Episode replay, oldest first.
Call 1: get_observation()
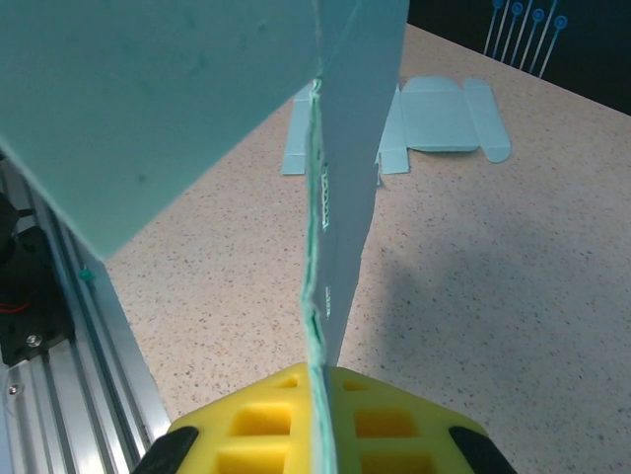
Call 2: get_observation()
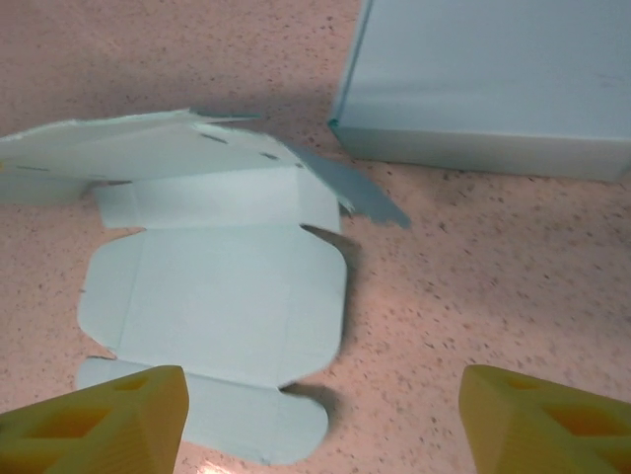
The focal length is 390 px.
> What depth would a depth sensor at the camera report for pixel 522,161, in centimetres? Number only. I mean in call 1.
51.0
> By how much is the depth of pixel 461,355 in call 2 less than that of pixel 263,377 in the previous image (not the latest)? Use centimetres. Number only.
16.8
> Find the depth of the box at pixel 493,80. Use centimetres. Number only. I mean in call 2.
19.5
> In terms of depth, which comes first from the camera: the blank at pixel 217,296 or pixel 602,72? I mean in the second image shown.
pixel 602,72
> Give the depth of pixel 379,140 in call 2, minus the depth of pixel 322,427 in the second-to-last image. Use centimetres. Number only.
16.2
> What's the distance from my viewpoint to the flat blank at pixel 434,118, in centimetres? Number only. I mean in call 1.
57.9
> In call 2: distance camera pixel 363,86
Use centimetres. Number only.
22.3
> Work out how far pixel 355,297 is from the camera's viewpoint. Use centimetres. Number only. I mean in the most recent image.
23.3
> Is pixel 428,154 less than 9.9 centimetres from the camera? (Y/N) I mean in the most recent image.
N
